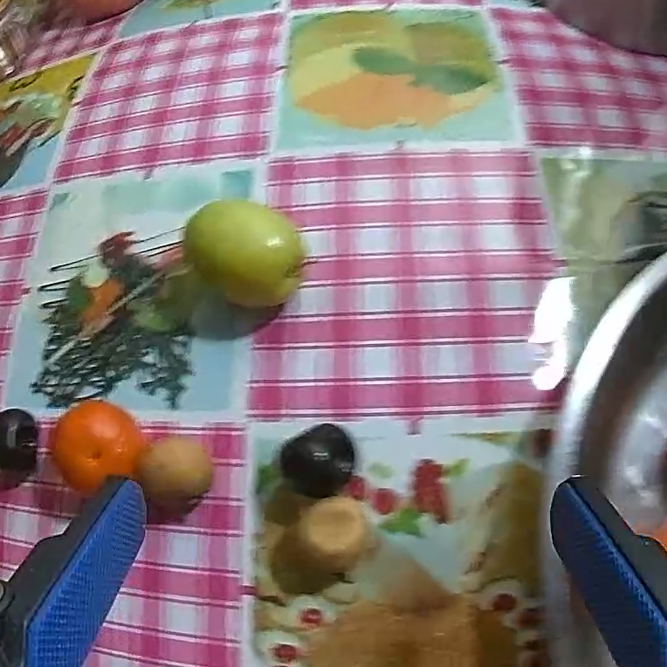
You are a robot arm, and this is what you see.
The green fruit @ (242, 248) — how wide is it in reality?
4.7 cm

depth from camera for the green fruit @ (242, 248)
18.1 cm

